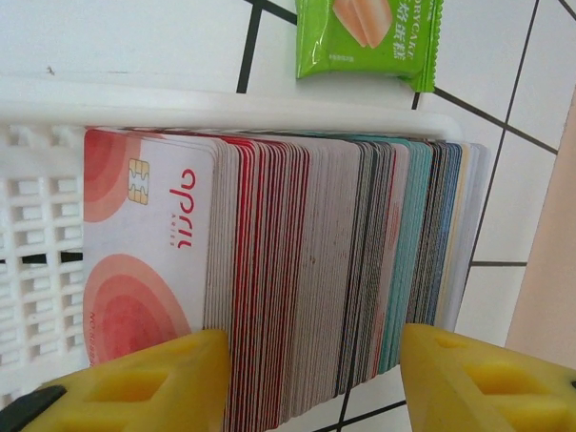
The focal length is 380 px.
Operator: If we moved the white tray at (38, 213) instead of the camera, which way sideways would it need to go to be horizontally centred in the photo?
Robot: right
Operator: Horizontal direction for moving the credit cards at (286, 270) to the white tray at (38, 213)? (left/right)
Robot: left
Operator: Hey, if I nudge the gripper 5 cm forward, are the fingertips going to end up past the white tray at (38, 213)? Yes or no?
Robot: Yes.
